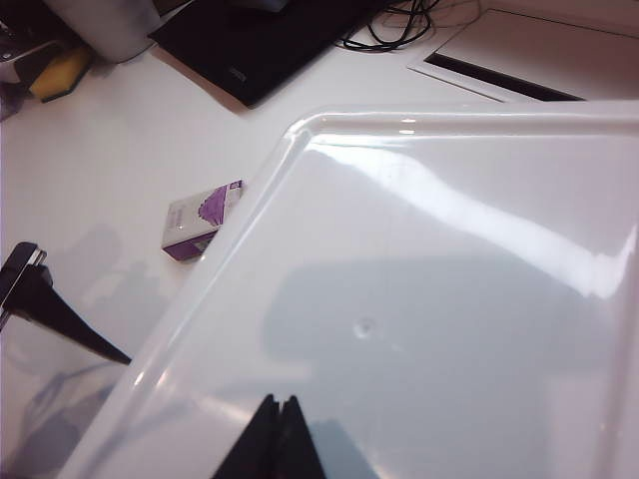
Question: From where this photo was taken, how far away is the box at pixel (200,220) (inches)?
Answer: 15.2

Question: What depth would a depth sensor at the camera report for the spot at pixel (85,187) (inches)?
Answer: 21.6

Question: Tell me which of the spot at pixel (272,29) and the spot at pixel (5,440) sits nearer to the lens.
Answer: spot at pixel (5,440)

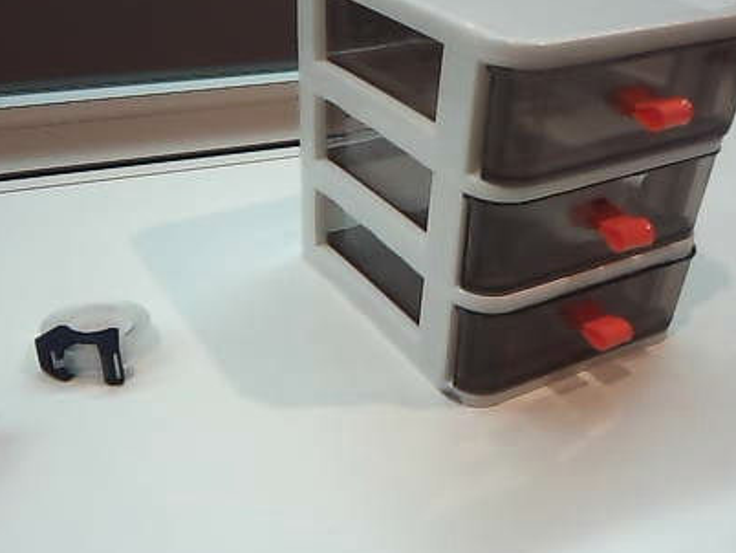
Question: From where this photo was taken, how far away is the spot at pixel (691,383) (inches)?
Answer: 14.9

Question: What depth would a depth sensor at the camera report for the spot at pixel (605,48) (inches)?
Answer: 11.6

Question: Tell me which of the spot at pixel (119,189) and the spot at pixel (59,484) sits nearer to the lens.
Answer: spot at pixel (59,484)

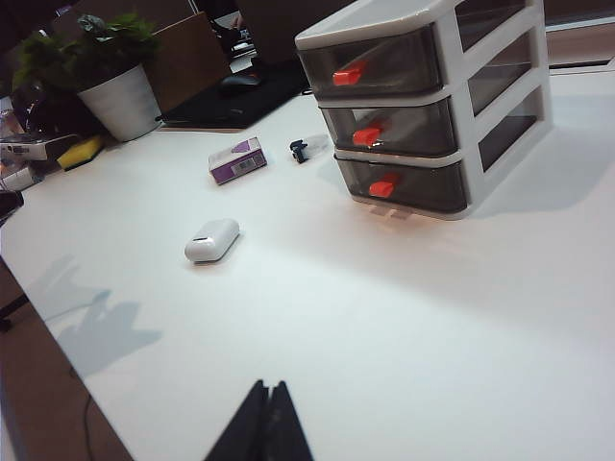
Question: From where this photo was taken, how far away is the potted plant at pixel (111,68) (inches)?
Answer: 36.7

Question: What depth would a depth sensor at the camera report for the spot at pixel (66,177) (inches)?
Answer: 36.4

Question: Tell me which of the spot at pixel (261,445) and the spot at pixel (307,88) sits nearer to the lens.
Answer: spot at pixel (261,445)

